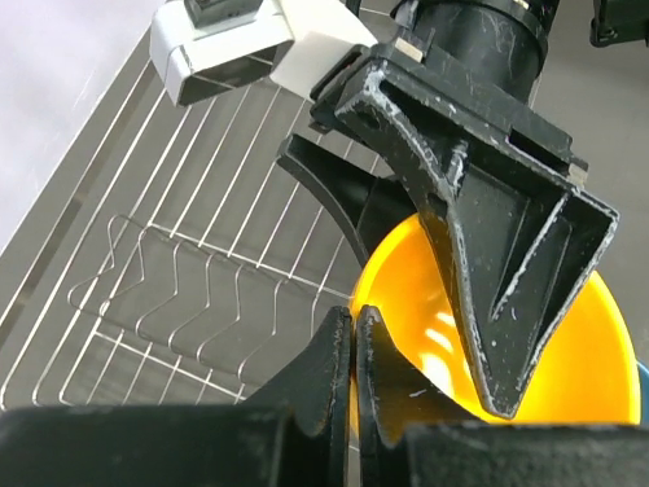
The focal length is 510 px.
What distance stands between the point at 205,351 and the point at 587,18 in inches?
19.55

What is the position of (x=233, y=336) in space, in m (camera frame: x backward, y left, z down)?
(-0.455, 0.081, 0.083)

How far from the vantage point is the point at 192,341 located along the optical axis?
1.505 feet

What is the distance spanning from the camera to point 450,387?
188 millimetres

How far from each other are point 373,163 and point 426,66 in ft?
1.065

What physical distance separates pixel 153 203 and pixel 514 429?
50.3 centimetres

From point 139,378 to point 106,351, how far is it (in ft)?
0.132

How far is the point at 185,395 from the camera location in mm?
442

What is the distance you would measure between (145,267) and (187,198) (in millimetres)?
76

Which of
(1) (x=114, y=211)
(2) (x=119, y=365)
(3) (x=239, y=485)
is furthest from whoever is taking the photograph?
(1) (x=114, y=211)

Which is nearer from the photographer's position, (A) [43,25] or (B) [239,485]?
(B) [239,485]

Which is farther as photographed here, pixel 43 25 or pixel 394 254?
pixel 43 25

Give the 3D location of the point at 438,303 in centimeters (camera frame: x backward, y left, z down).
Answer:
(-18.8, -4.3, 2.3)

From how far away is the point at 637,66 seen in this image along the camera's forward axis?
1.560 ft

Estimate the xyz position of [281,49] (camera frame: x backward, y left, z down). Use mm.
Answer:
(-172, 14, -65)

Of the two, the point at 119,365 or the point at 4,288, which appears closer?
the point at 119,365

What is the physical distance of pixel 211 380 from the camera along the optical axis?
1.457 feet

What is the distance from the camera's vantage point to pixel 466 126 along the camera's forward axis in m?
0.155

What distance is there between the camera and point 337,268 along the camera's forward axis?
0.457 m

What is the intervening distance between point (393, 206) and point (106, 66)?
46.8cm

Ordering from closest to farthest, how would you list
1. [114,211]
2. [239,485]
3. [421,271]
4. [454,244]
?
[239,485] < [454,244] < [421,271] < [114,211]

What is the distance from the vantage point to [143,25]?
578 mm

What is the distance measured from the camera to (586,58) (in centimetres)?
48.7
